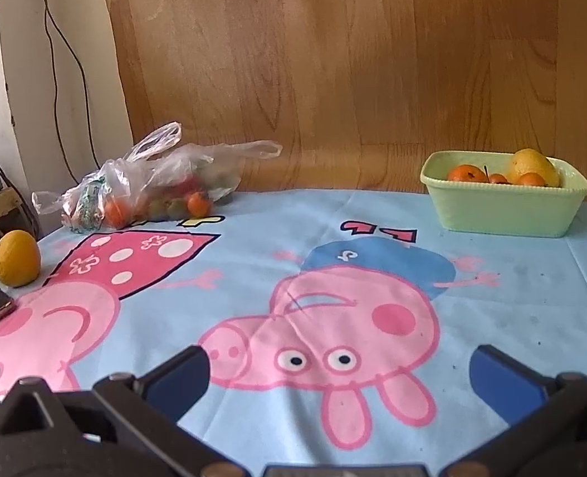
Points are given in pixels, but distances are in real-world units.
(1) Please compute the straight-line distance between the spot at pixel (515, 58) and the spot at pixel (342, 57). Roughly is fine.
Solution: 22 centimeters
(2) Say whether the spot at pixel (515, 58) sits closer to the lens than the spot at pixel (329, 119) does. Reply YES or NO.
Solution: YES
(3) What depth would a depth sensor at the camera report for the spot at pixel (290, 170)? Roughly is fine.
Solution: 59 centimeters
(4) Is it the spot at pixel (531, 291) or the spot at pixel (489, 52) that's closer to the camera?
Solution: the spot at pixel (531, 291)
